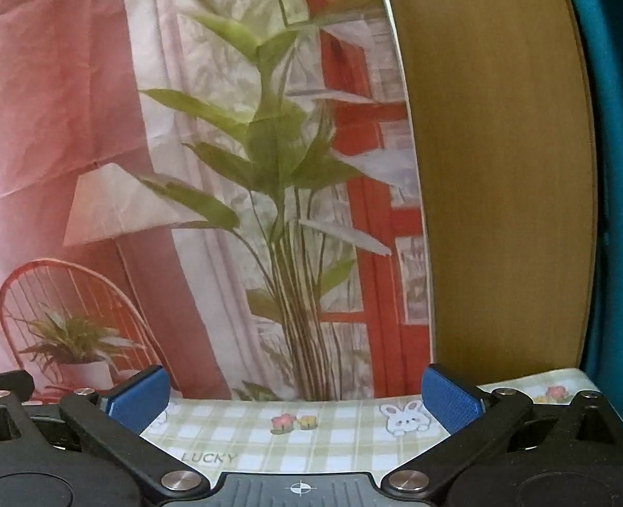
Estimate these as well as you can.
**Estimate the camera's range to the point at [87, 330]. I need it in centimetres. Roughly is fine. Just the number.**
70

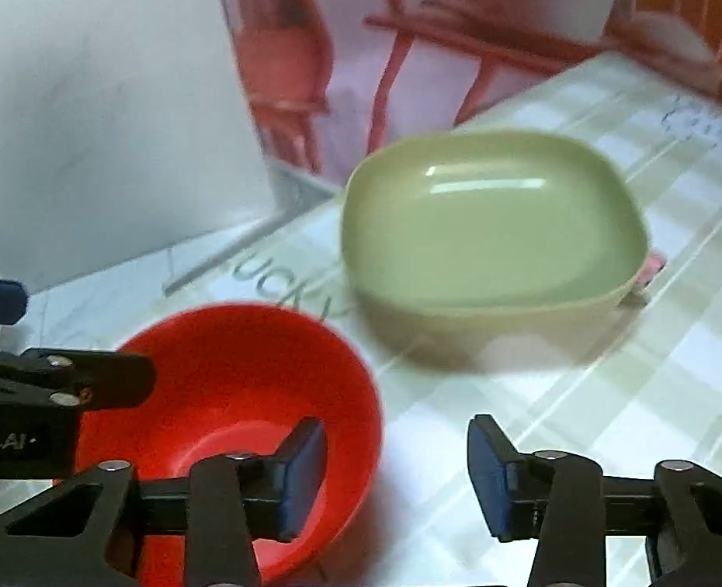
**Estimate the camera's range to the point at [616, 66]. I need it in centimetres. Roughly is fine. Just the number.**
48

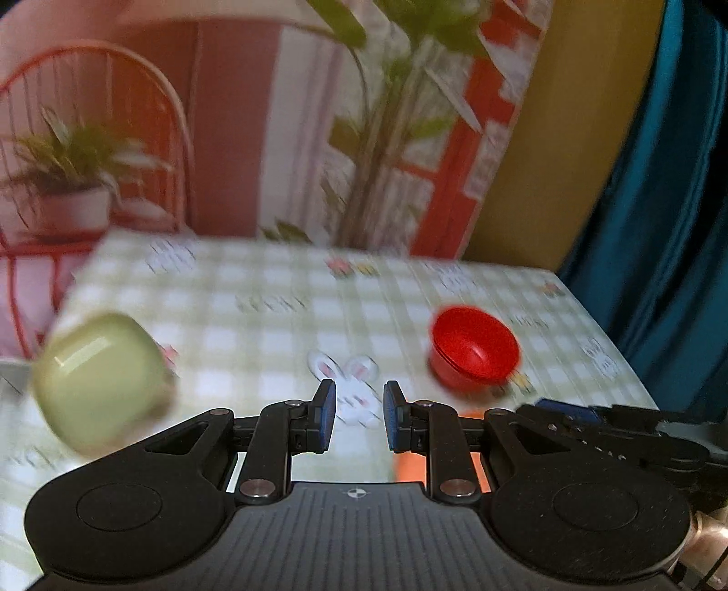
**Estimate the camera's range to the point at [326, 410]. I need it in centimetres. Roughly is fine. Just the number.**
11

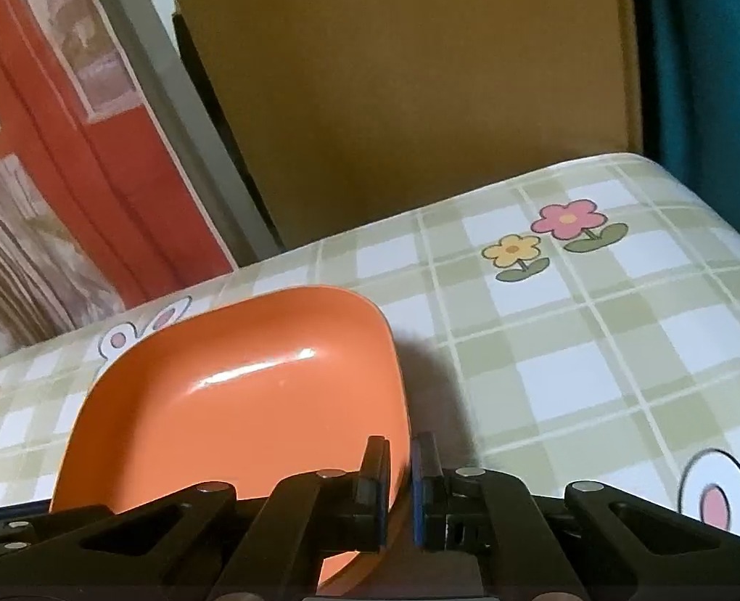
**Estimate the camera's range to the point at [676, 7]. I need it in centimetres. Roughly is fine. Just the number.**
27

